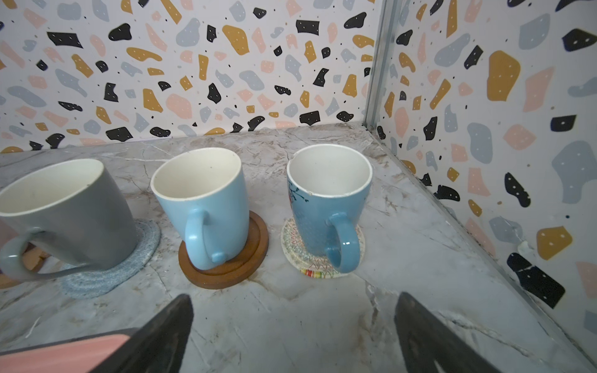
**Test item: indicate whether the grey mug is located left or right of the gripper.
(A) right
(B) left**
(B)

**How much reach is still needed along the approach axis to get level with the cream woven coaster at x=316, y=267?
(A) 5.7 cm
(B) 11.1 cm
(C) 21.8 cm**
(B)

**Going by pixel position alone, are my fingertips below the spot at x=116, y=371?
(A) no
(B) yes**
(A)

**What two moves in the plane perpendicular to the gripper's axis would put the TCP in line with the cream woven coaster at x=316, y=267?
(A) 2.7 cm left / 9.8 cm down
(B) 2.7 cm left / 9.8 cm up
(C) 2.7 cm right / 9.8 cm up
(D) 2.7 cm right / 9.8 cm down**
(D)

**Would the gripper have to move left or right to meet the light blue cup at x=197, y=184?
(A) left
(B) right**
(A)

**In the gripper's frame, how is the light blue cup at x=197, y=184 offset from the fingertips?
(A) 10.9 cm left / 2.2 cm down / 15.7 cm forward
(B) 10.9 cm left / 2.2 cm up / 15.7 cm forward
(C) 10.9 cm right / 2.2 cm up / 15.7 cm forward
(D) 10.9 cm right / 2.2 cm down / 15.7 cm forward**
(A)

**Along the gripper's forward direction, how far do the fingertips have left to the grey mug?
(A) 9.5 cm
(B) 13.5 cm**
(A)

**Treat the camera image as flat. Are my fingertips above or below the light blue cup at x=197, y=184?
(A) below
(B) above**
(A)

